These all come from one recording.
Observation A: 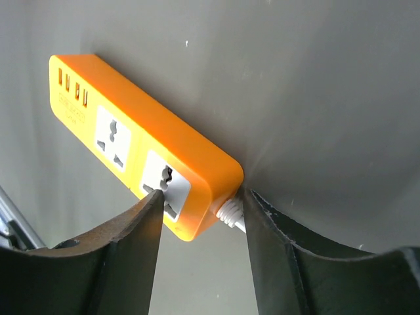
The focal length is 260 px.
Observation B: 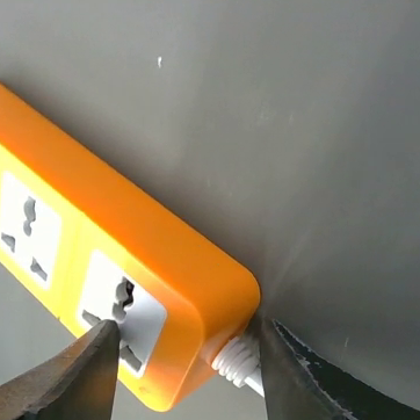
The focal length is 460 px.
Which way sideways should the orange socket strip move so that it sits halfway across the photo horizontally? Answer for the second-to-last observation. Right.
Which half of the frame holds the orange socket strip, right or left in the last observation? Left.
